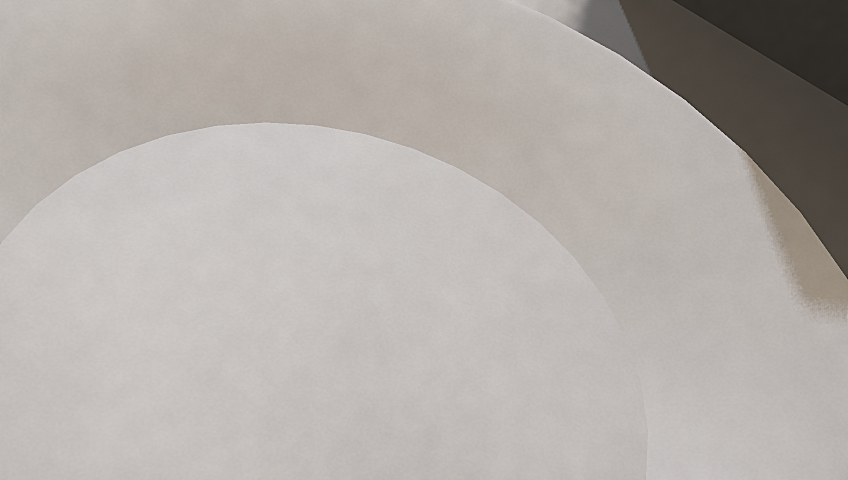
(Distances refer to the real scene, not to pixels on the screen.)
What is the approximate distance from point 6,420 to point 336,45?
133mm

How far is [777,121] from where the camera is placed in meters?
0.347

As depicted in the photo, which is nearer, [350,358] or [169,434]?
[169,434]

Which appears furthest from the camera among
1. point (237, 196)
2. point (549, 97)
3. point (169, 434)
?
point (549, 97)

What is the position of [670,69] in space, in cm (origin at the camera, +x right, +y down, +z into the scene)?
(7.6, -5.2, 35.1)

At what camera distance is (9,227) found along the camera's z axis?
0.809 ft

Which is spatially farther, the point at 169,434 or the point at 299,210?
the point at 299,210

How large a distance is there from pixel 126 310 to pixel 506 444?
0.084m

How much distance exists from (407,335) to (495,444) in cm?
3.2

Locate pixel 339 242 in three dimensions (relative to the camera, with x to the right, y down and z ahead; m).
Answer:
(-0.020, 0.001, 0.266)

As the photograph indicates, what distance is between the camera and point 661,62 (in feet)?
1.157

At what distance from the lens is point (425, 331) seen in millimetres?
255

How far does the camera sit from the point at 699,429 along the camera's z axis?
0.822 ft

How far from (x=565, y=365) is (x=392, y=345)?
1.57 inches

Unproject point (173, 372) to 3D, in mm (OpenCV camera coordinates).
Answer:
(-51, 27, 232)

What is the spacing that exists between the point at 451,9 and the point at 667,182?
76 mm

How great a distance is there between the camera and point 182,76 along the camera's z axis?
0.285 m

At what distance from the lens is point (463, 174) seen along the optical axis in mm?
292

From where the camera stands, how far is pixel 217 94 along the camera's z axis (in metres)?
0.286

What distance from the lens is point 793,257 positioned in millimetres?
278

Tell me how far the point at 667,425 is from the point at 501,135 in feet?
0.292

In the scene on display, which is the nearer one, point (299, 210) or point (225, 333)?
point (225, 333)

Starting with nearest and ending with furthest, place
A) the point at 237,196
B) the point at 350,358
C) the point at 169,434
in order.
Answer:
the point at 169,434 < the point at 350,358 < the point at 237,196
